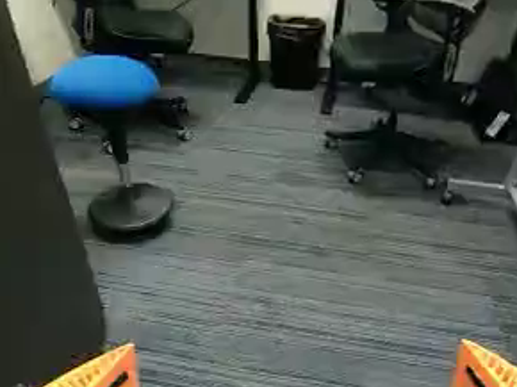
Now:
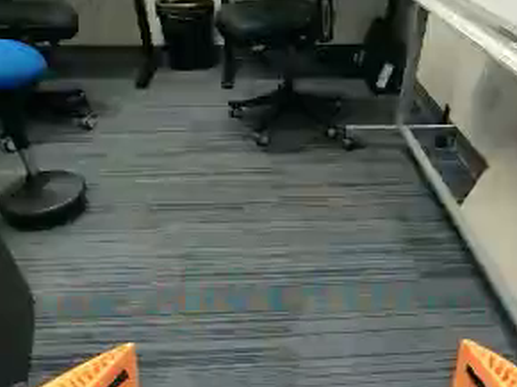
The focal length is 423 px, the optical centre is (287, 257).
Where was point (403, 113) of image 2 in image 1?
out of view
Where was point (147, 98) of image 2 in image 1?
[244, 115]
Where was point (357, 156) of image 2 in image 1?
[456, 213]
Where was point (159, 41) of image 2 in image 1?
[265, 58]
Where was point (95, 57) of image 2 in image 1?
[201, 66]
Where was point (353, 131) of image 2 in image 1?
[456, 184]
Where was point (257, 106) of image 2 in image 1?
[355, 140]
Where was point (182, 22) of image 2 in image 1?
[291, 42]
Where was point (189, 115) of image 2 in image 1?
[283, 139]
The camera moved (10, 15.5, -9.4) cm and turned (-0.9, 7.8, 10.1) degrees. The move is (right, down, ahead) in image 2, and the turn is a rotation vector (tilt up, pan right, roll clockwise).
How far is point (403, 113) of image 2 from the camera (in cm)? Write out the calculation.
Match in image 1: out of view, so can't triangulate
Depth by eye ≈ 200.2 cm
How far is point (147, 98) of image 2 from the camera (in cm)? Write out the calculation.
Match in image 1: (244, 115)
Lens distortion: small
Without the rotation = (244, 115) rotated by (0.9, -7.8, -10.1) degrees = (159, 119)
Shift in y = 119 − 98 = 21 px
Pixels from centre = 119 − 257 = -138 px
Depth = (focal length × move down − pixels from centre × move ahead) / shift = (423 × 15.5 − (-138) × (-9.4)) / 21 = (6556.5 − 1297.2) / 21 = 5259.3 / 21 = 250.4 cm
